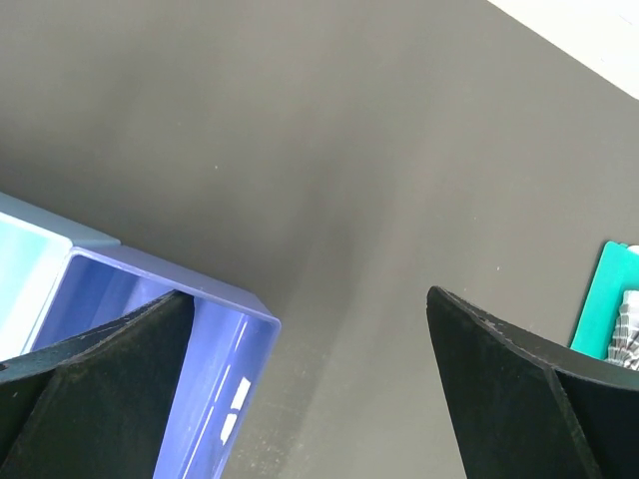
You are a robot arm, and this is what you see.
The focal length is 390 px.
<question>So how far away from us is point (538,224) in this picture? (Unit: m) Tell me briefly.</question>
<answer>The range from the camera to point (538,224) is 0.246 meters.</answer>
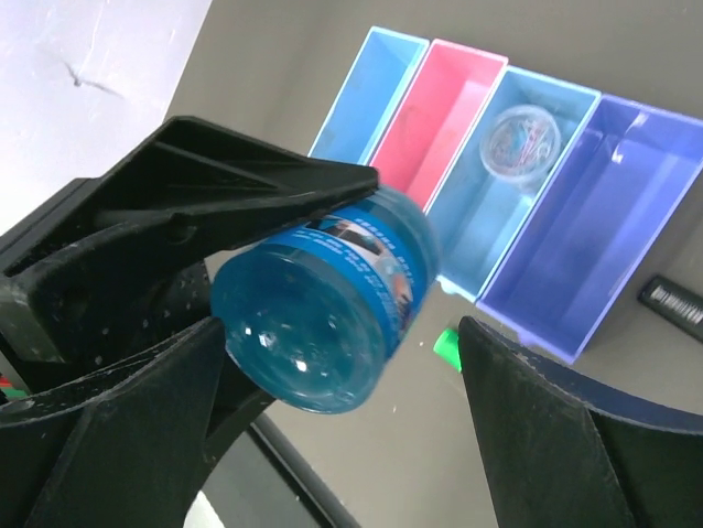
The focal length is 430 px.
<question>So how far away from us is point (56,358) in this picture? (Unit: m) Tell me briefly.</question>
<answer>The range from the camera to point (56,358) is 0.096 meters.</answer>
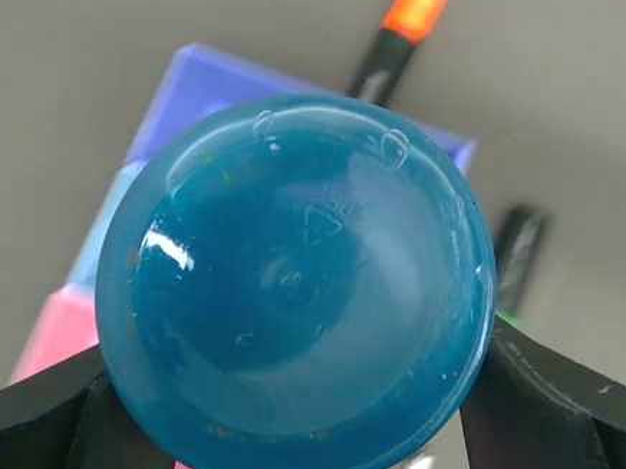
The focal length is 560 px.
<question>So how far away from us is point (465,17) in this picture? (Unit: m) Tell me briefly.</question>
<answer>The range from the camera to point (465,17) is 0.381 meters.</answer>
